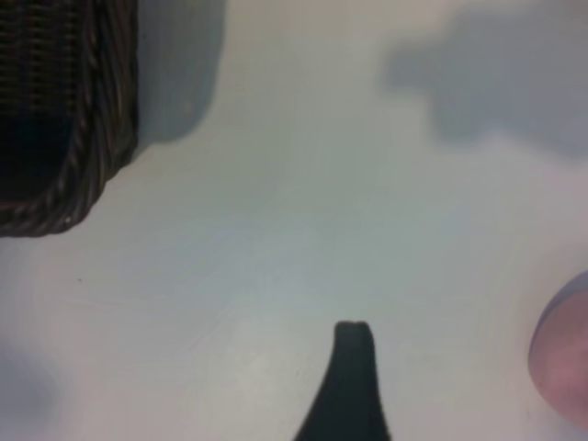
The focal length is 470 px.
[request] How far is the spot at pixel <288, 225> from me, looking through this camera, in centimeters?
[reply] Roughly 25.4 cm.
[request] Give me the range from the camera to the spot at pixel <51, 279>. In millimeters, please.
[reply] Maybe 266 mm.
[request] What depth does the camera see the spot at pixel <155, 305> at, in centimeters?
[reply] 26.6 cm or so.
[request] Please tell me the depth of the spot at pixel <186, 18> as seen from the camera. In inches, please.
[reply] Roughly 9.6 in.
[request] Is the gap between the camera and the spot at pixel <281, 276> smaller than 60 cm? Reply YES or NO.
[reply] YES.
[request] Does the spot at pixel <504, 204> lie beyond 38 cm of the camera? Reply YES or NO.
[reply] NO.
